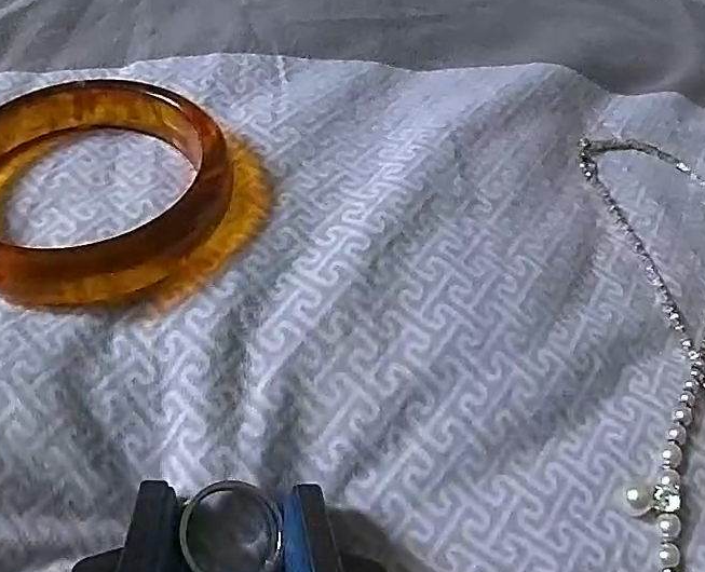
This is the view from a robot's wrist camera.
- Check whether the distance from the camera to the point at <623, 16> is below 500 millimeters.
Options: No | Yes
- Yes
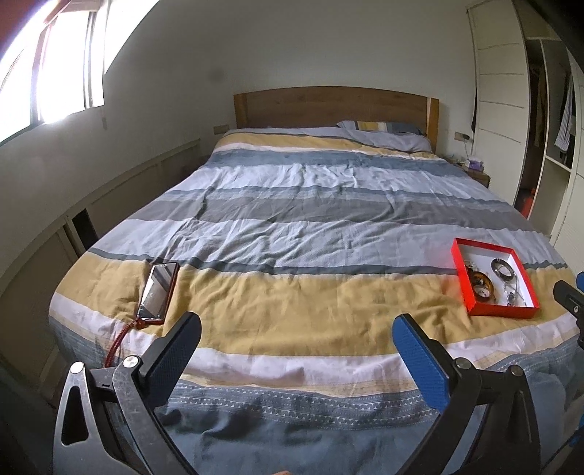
- Check whether the distance from the camera to the point at <410, 258> is below 680 millimeters.
Options: Yes | No
- Yes
